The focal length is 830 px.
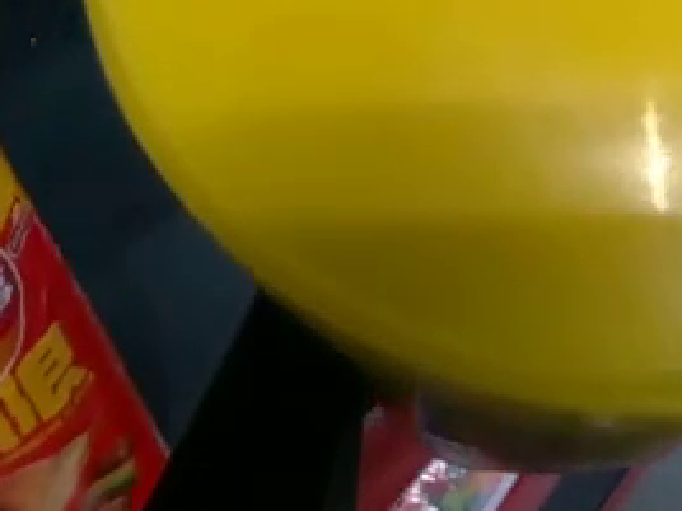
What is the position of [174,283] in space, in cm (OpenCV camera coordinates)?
(-7.1, 1.2, 38.1)

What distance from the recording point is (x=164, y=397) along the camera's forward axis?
348mm

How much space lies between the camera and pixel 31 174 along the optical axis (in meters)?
0.434

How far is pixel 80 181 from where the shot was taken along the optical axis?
42.7 cm

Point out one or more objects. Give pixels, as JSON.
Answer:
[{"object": "lid", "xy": [612, 59]}]

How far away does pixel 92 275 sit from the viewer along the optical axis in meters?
0.389

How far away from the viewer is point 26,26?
481 mm

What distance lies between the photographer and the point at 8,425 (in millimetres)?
191

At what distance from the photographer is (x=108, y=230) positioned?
405mm

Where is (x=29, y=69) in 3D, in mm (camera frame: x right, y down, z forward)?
(-172, -105, 491)

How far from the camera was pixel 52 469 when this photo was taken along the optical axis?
20.9cm
